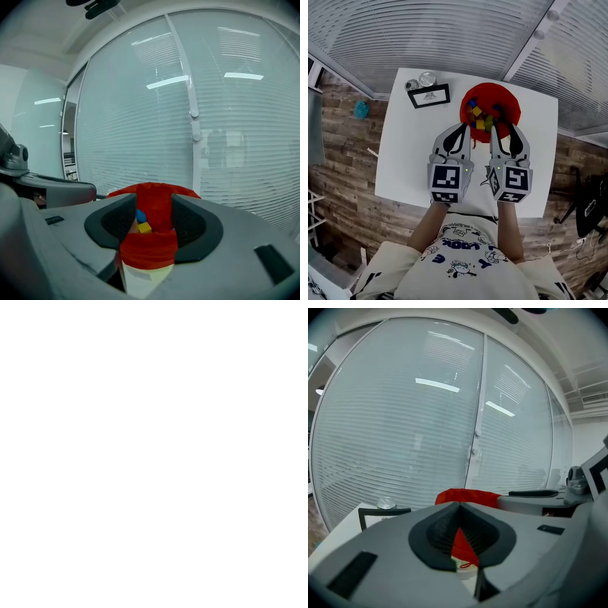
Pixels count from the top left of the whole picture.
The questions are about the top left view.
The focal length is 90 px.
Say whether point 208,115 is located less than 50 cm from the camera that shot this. Yes.
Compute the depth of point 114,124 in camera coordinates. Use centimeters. Roughly 51.6 cm.
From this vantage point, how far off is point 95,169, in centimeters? Roughly 63.2 cm.
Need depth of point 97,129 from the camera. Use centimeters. Roughly 60.3 cm.
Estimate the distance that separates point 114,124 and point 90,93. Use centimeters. Roughly 52.0 cm.
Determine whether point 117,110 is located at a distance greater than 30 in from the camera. No.
